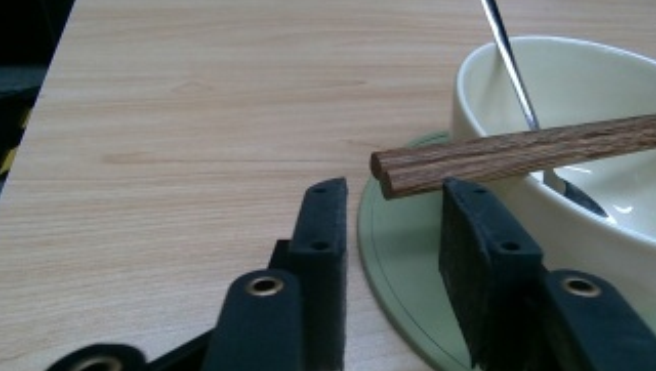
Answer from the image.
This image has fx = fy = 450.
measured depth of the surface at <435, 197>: 21 cm
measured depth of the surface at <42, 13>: 122 cm
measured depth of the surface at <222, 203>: 19 cm
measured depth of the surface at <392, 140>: 24 cm
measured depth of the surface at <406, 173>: 10 cm
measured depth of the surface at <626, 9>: 44 cm
